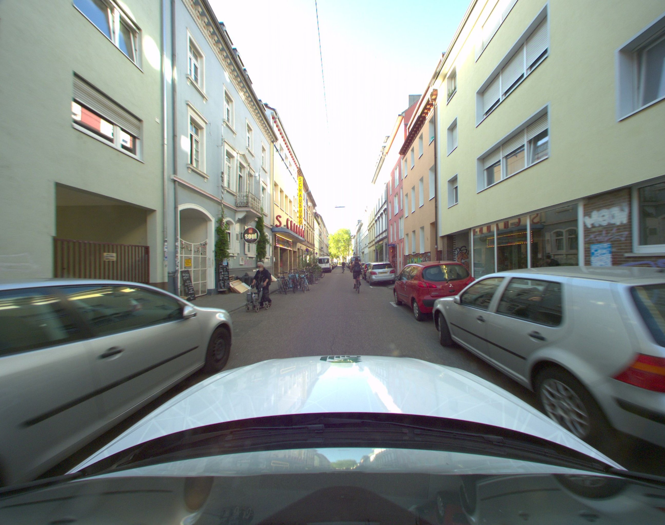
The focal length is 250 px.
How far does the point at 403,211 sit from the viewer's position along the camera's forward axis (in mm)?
22502

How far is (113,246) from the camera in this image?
22.7ft

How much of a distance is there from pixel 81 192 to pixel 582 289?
9.35 meters

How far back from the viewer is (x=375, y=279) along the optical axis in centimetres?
1629

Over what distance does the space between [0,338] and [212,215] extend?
11034 millimetres

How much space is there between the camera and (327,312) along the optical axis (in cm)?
757

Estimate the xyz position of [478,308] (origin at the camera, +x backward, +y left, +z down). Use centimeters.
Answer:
(-339, -192, 64)

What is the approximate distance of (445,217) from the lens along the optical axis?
1344 cm

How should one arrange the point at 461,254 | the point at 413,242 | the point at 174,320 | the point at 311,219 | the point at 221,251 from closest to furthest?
1. the point at 174,320
2. the point at 221,251
3. the point at 461,254
4. the point at 413,242
5. the point at 311,219

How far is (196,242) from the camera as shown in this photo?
11.9 meters

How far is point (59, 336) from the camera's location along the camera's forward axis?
6.07ft

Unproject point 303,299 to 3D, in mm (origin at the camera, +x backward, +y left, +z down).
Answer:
(-10509, 1401, 1619)

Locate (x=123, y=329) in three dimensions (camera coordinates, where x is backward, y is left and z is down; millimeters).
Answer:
(-2265, 1942, 617)

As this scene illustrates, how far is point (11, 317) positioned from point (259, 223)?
1671 cm

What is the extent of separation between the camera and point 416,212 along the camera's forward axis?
61.2 feet

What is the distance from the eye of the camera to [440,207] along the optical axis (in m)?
14.1

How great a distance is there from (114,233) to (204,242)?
3442 mm

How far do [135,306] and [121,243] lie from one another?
718 centimetres

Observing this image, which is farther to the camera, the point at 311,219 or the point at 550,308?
the point at 311,219

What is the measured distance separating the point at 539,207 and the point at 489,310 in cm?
589

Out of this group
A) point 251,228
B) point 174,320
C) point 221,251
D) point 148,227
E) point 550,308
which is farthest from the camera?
point 251,228

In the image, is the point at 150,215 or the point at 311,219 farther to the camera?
the point at 311,219

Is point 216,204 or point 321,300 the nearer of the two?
point 321,300
